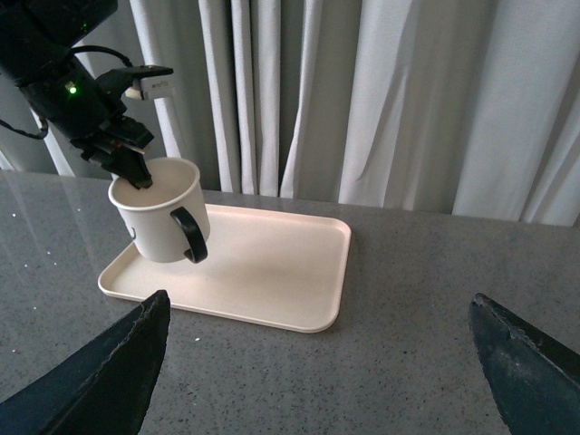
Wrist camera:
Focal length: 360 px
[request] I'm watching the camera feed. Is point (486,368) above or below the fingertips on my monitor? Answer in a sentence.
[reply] In the shot, point (486,368) is below the fingertips.
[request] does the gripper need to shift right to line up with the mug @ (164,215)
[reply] no
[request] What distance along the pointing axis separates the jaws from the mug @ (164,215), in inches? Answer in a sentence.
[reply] Ignoring sideways offset, the mug @ (164,215) is ahead of the fingertips along the gripper's pointing direction by 9.5 in.
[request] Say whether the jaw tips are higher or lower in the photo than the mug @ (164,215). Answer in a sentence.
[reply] In the photo, the jaw tips appear lower than the mug @ (164,215).
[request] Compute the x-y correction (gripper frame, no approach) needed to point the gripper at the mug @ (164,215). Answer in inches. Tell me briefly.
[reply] Shift 5.4 in left and 4.2 in down.
